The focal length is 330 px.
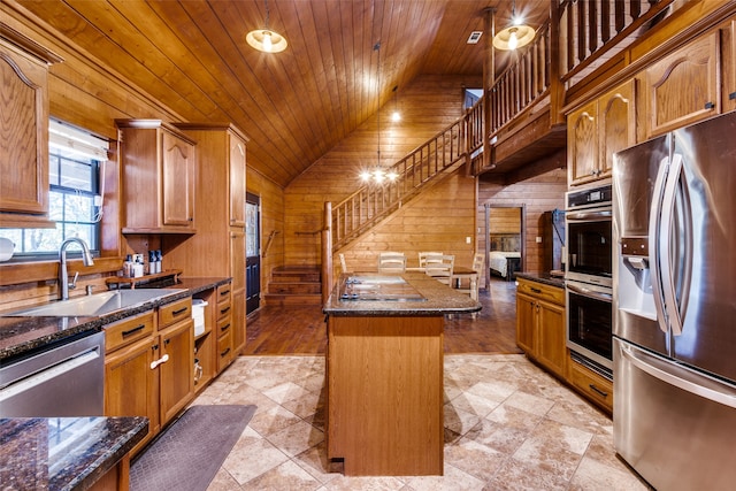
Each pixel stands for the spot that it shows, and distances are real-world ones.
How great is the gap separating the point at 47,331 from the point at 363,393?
1.46 metres

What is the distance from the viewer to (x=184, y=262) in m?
3.15

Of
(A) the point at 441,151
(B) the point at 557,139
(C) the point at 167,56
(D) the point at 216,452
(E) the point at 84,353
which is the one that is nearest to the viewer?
(E) the point at 84,353

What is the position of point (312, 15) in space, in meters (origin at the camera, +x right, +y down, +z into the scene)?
(-0.53, -2.18, 3.16)

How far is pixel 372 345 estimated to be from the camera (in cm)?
181

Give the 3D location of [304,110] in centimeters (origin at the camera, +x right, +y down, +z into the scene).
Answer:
(-93, -197, 486)

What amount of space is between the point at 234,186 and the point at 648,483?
364cm

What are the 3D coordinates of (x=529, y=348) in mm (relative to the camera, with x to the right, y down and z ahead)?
(1621, 1038, 3340)

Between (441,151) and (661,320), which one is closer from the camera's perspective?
(661,320)

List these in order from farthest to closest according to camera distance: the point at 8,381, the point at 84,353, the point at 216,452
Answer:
the point at 216,452, the point at 84,353, the point at 8,381

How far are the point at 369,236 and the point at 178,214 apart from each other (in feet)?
13.4

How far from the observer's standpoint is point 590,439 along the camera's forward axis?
2.12 metres

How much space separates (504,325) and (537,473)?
3099mm

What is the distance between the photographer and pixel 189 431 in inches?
87.1

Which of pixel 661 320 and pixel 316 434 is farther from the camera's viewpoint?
pixel 316 434

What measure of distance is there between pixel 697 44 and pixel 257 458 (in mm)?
3314

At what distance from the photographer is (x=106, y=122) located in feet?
8.11

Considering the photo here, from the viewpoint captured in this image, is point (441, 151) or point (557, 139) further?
point (441, 151)

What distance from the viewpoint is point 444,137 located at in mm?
7016

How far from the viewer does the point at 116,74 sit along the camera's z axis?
245 centimetres

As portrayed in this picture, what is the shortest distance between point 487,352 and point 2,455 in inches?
148

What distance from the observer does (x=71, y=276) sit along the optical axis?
7.09ft

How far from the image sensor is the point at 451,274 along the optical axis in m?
5.03
